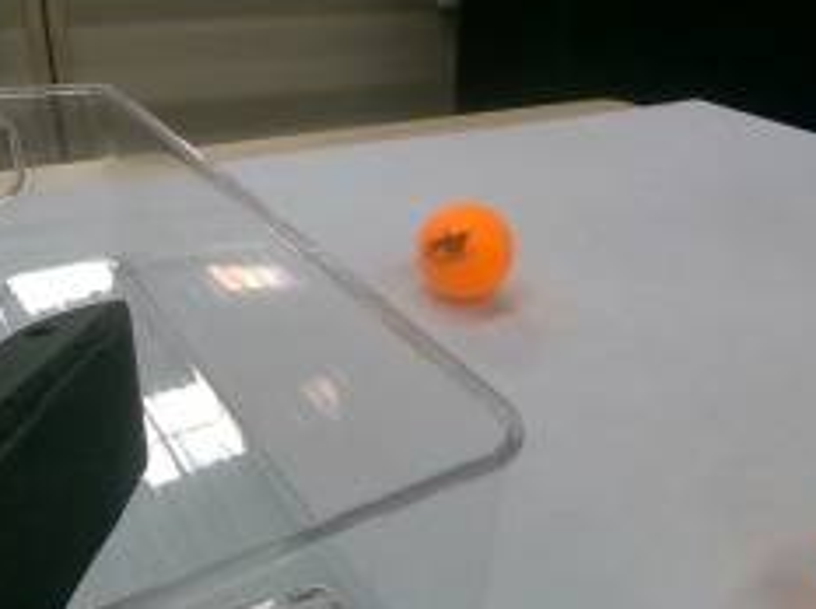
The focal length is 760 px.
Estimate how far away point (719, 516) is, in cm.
21.8
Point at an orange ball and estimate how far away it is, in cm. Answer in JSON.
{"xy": [467, 253], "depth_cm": 30.2}
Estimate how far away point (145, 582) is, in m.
0.182
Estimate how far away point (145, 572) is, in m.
0.185
